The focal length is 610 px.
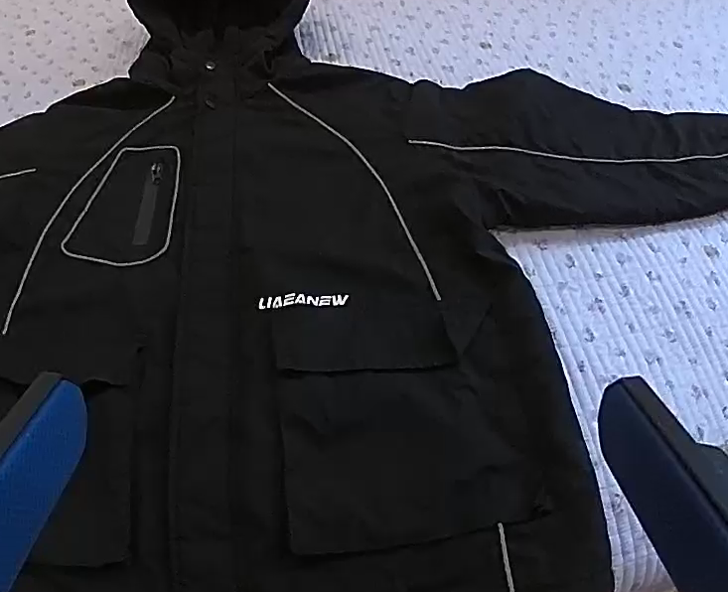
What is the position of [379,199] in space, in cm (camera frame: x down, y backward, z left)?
(-8.9, -55.8, -1.5)

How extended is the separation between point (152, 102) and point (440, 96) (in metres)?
0.332

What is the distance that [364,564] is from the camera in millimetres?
374

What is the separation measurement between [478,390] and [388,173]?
238 mm

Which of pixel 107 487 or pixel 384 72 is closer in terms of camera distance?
pixel 107 487

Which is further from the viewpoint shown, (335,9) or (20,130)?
(335,9)

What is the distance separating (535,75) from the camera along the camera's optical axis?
655mm

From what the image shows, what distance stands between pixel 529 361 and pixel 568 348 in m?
0.061

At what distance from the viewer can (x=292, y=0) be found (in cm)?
72.3

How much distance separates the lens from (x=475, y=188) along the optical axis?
0.552 metres

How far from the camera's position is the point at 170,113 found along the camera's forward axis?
633 millimetres

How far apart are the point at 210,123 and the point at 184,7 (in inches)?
9.38

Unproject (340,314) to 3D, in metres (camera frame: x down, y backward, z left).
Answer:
(0.014, -0.478, 0.019)

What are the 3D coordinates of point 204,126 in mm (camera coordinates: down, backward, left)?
(-178, -617, 171)

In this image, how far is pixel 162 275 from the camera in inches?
19.72

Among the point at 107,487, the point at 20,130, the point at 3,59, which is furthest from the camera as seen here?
the point at 3,59

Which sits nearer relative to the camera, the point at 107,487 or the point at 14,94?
the point at 107,487

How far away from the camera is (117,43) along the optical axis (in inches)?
30.55

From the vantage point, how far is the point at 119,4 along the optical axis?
85.1cm

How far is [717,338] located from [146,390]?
0.490 m

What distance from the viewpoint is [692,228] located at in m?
0.576

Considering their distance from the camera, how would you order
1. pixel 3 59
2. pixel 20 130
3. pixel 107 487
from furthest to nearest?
1. pixel 3 59
2. pixel 20 130
3. pixel 107 487

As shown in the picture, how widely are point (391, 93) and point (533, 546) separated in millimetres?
497
